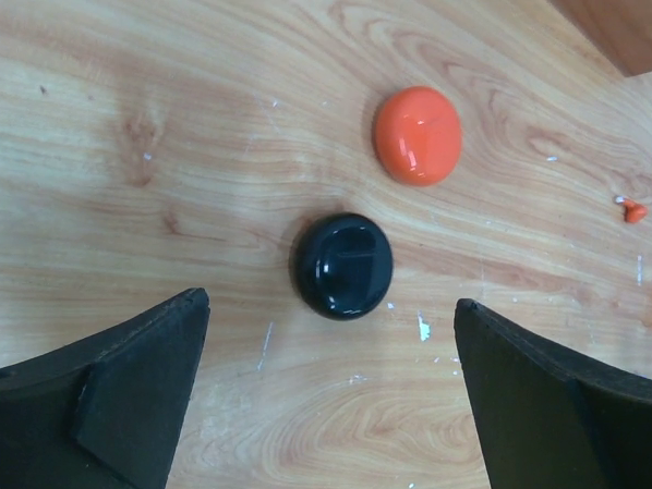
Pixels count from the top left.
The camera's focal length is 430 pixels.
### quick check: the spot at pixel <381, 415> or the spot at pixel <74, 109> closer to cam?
spot at pixel <74, 109>

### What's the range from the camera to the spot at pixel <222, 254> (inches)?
7.0

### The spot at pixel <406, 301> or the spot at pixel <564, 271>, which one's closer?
spot at pixel <406, 301>

